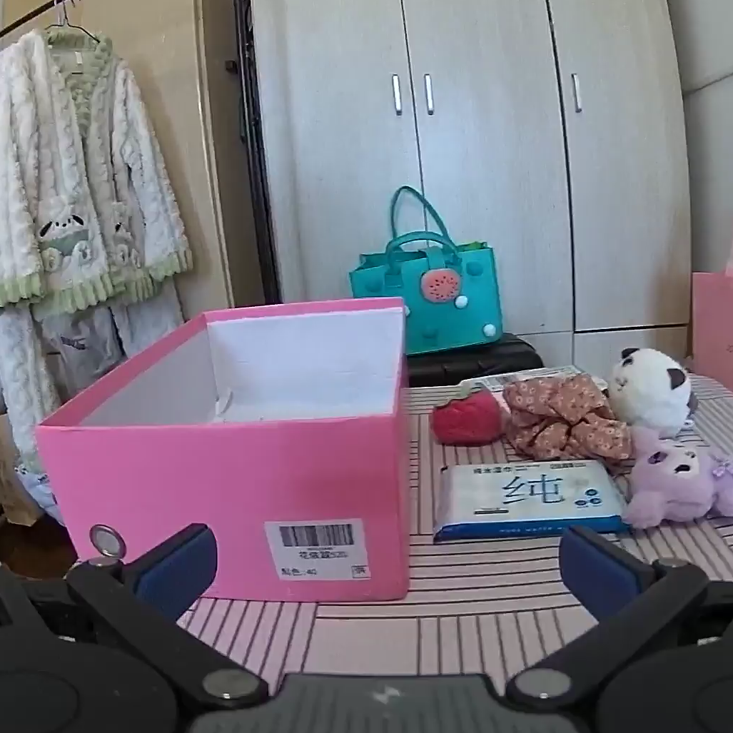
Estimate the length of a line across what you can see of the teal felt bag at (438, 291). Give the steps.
Physical size ~ 28.5 cm
Opposite edges: (384, 250), (497, 337)
Size in the image = sqrt((497 - 384)**2 + (337 - 250)**2) = 143 px
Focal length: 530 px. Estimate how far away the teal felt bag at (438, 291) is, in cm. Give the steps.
Depth = focal length * physical size / size in the image = 530 * 28.5 / 143 = 105.6 cm
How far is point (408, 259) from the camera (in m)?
1.007
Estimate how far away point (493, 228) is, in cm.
113.2
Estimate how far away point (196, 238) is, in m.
1.232
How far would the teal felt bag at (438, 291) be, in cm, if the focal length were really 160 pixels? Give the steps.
Depth = focal length * physical size / size in the image = 160 * 28.5 / 143 = 31.9 cm
